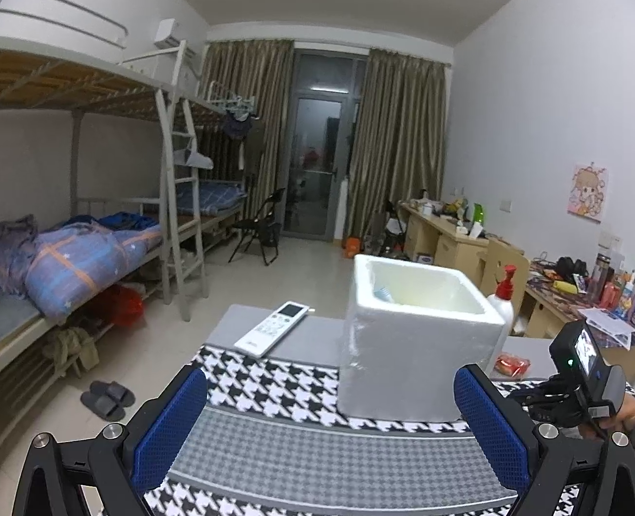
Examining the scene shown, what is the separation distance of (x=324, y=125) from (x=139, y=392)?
3.695m

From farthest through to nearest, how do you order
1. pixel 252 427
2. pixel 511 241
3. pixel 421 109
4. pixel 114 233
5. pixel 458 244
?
1. pixel 421 109
2. pixel 511 241
3. pixel 458 244
4. pixel 114 233
5. pixel 252 427

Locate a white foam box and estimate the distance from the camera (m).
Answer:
[420, 345], 0.300 m

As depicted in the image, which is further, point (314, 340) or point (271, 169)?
point (271, 169)

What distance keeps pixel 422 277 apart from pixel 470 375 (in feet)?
1.205

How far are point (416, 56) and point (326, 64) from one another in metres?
1.233

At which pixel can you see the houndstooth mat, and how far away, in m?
[327,467], 0.266 m

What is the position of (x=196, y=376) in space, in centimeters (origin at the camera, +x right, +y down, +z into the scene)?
(-4.5, 4.3, 9.8)

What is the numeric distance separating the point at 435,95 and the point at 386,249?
2274 millimetres

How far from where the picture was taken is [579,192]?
47.88 inches

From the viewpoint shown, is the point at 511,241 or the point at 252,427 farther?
the point at 511,241

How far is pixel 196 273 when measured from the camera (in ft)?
8.491

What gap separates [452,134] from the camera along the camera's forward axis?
3336 mm

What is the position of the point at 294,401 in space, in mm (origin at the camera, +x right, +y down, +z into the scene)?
(-32, 188, 363)

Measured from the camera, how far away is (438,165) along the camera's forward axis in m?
3.611

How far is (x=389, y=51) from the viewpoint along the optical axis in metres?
3.224

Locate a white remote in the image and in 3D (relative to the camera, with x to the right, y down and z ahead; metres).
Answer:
(273, 328), at (-0.075, 0.120, 0.496)

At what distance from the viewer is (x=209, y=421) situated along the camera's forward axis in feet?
1.002

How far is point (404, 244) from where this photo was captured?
10.401ft

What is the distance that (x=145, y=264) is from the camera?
2168 mm
